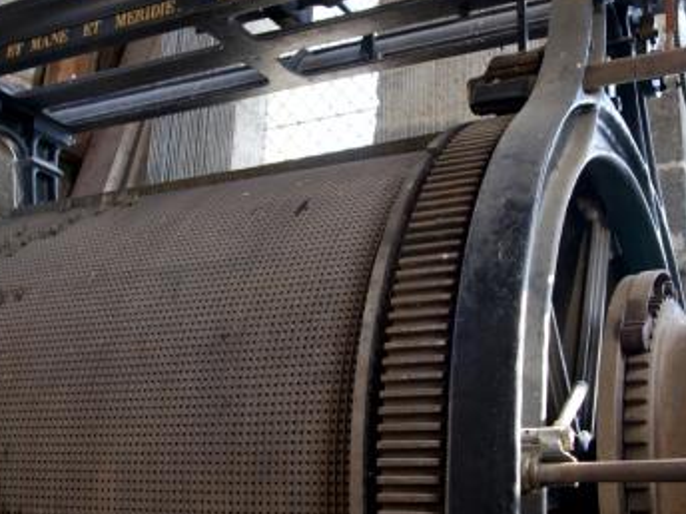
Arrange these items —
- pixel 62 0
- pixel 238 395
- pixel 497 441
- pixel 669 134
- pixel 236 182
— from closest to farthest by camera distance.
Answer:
pixel 497 441, pixel 238 395, pixel 236 182, pixel 62 0, pixel 669 134

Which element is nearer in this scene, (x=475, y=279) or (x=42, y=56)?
(x=475, y=279)

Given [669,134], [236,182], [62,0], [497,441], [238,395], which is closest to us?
[497,441]

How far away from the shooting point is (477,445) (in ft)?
4.96

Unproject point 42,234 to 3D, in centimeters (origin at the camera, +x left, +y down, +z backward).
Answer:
(74, -6, -259)

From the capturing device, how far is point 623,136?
2.27m

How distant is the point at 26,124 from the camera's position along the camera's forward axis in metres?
3.60

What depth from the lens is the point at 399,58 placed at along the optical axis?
10.0ft

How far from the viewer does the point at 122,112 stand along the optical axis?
3.52 metres

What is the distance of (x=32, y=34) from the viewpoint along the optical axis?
125 inches

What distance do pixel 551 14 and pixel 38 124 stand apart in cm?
204

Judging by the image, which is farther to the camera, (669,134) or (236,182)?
(669,134)

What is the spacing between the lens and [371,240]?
1900 millimetres

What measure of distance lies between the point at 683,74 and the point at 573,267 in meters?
0.52

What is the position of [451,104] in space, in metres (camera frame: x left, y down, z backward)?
(-0.61, -0.85, -5.69)

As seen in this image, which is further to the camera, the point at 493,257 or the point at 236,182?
the point at 236,182

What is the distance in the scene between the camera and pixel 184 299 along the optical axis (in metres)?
2.03

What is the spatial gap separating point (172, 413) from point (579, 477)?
0.77 m

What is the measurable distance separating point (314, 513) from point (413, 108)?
4369 mm

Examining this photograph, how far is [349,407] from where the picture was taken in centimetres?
169

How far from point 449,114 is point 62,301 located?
375 centimetres

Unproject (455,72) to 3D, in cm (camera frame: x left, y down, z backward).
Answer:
(-63, -103, -572)

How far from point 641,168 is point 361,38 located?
40.3 inches
